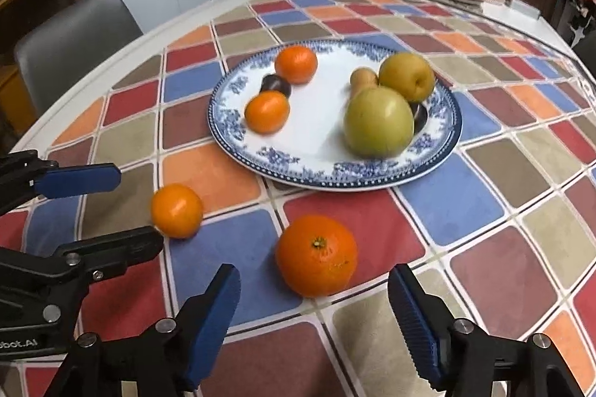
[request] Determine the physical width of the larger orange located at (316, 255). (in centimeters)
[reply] 4.0 cm
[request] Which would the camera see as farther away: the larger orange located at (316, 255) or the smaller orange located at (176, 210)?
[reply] the smaller orange
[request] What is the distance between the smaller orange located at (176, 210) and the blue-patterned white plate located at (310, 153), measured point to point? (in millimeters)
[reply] 99 mm
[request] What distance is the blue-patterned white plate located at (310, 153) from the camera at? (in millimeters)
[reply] 203 mm
